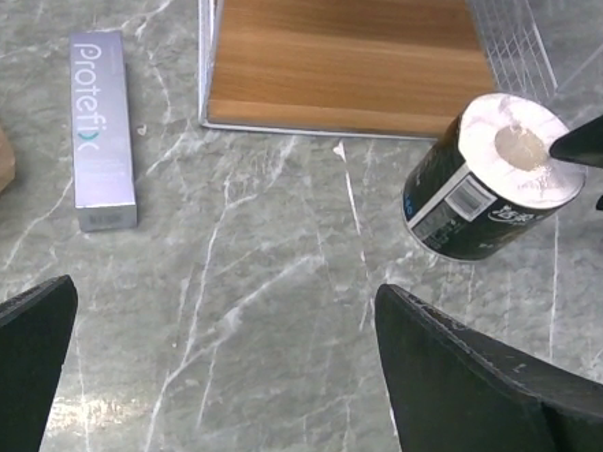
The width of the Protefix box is 1.7 inches.
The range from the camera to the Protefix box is 16.1 inches.
